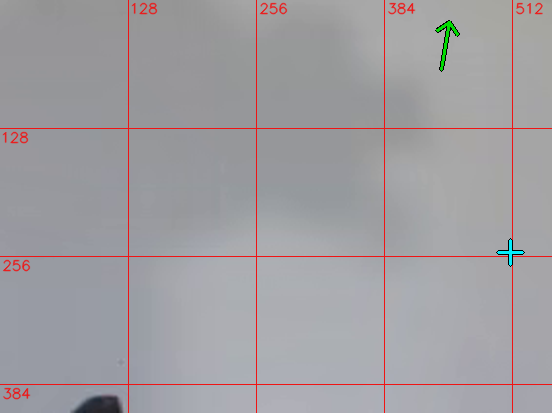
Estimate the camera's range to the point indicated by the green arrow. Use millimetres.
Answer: 313
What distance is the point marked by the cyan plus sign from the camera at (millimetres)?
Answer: 304
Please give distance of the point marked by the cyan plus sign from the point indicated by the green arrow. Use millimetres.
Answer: 78
